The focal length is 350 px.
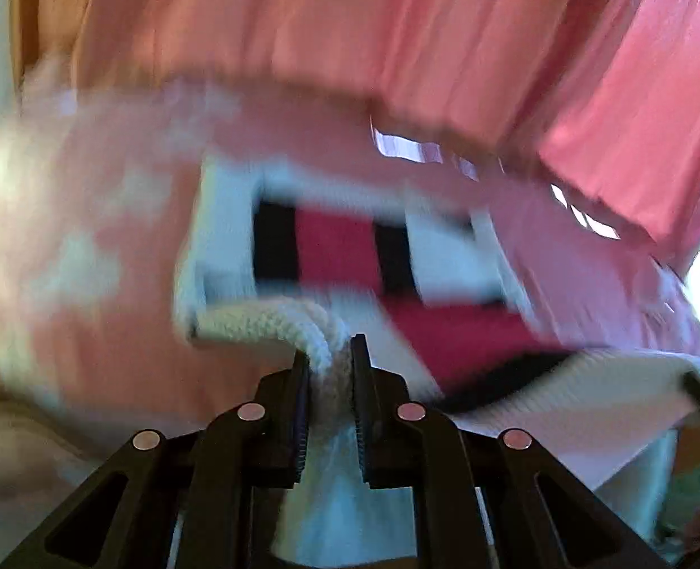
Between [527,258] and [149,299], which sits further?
[527,258]

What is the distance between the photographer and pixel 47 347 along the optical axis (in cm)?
24.0

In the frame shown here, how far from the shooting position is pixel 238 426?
0.072 meters

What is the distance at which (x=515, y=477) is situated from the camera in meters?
0.057

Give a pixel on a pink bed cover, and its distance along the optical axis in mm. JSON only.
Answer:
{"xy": [67, 204], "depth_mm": 338}

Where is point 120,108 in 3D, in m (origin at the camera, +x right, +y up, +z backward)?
(-0.431, 0.325, -0.486)

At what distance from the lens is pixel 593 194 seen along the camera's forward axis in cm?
76.3

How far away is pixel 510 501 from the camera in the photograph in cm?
5.4

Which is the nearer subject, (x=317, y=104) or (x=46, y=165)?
(x=46, y=165)

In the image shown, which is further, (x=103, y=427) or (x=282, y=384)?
(x=103, y=427)

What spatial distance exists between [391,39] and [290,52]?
0.196m

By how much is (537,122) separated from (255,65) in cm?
62.1

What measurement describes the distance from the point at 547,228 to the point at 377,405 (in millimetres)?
748

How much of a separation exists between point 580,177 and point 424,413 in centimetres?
94.1

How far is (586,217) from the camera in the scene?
2.674 ft

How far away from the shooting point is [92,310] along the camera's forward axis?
28.0 centimetres

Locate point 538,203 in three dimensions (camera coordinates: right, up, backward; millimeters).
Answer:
(461, 186, -736)

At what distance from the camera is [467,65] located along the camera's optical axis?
538mm

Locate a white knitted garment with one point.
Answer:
[230, 228]
